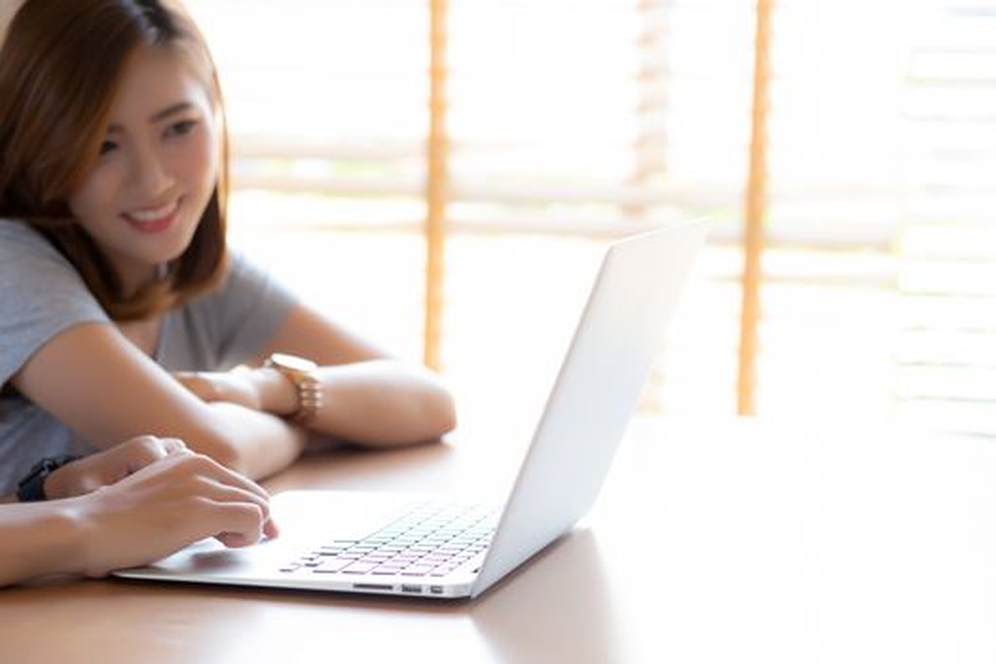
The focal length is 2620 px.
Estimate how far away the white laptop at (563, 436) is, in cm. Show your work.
Edge pixels: (163, 581), (700, 225)
Real size: about 39.3 cm
Apparent size = sqrt((700 - 163)^2 + (581 - 225)^2) = 644 px
Distance = focal length * real size / apparent size = 2620 * 39.3 / 644 = 159.9 cm
